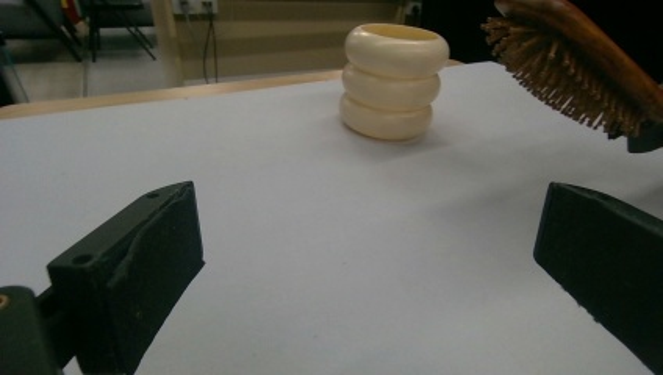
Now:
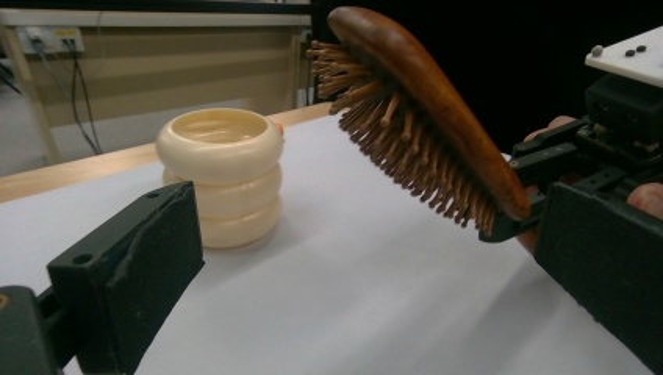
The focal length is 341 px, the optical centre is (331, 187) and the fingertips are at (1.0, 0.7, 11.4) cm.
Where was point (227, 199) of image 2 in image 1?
[397, 91]
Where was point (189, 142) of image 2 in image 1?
[376, 38]
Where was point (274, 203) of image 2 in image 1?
[428, 111]
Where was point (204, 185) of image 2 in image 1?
[378, 75]
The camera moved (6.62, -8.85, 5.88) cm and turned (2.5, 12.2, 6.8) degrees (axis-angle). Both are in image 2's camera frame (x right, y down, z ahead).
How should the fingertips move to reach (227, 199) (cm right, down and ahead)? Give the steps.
Match in image 1: (397, 91)
Lens distortion: small
Corrected for the turn = (397, 91) rotated by (-2.5, -12.2, -6.8) degrees = (313, 105)
Disparity in y = 105 - 199 = -94 px
Pixels from centre = 105 - 187 = -82 px
Depth = (focal length × move down - pixels from centre × move ahead) / disparity = (341 × (-8.85) - (-82) × 5.88) / (-94) = (-3017.85 - (-482.16)) / (-94) = -2535.69 / (-94) = 27.0 cm
Right of the camera = (x - centre x) × depth / focal length = (227 - 331) × 27.0 / 341 = -8.2 cm
Down from the camera = (y - centre y) × depth / focal length = (199 - 187) × 27.0 / 341 = 1.0 cm
Offset = (right, down, depth) - fingertips = (-8.2, 1.0, 27.0) - (1.0, 0.7, 11.4) = (-9.2, 0.3, 15.6) cm
Would closing now pinch that exact spot? no
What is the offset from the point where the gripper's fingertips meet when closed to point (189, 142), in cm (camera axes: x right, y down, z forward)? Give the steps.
Match in image 1: (376, 38)
Lens distortion: small
Corrected for the turn = (376, 38) rotated by (-2.5, -12.2, -6.8) degrees = (286, 55)
Disparity in x = 286 - 189 = 97 px
Pixels from centre = 286 - 331 = -45 px
Depth = (focal length × move right - pixels from centre × move ahead) / disparity = (341 × 6.62 - (-45) × 5.88) / 97 = (2257.42 - (-264.6)) / 97 = 2522.02 / 97 = 26.0 cm
Right of the camera = (x - centre x) × depth / focal length = (189 - 331) × 26.0 / 341 = -10.8 cm
Down from the camera = (y - centre y) × depth / focal length = (142 - 187) × 26.0 / 341 = -3.4 cm
Offset = (right, down, depth) - fingertips = (-10.8, -3.4, 26.0) - (1.0, 0.7, 11.4) = (-11.8, -4.1, 14.6) cm
Would closing now pinch that exact spot? no
